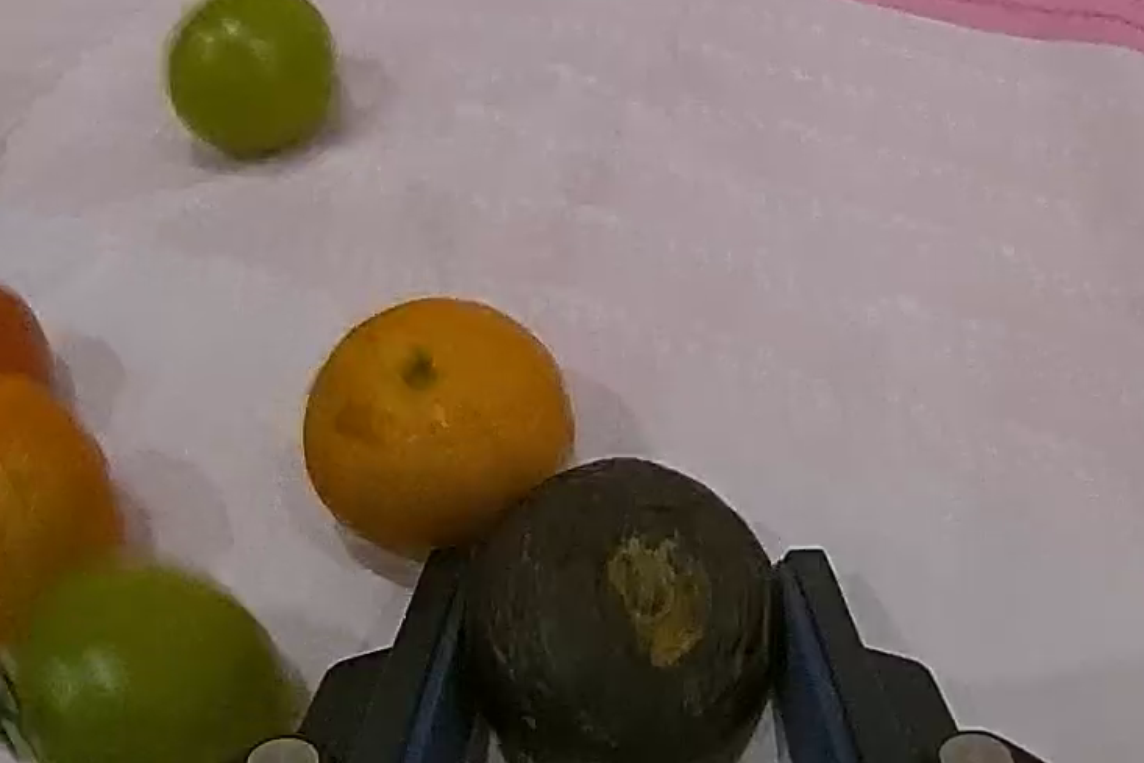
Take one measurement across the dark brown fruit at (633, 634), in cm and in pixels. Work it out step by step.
Real size ~ 3.4 cm
Edge pixels: (465, 634), (773, 634)
Size in pixels = 773 - 465 = 308 px
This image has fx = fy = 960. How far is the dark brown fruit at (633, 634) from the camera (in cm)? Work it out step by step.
Distance from the camera = focal length * real size / size in pixels = 960 * 3.4 / 308 = 10.6 cm
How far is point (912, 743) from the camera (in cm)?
8.0
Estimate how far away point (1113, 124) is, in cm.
18.8
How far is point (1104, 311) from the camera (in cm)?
15.6
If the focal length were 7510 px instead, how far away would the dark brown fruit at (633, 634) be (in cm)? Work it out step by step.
Distance from the camera = focal length * real size / size in pixels = 7510 * 3.4 / 308 = 82.9 cm
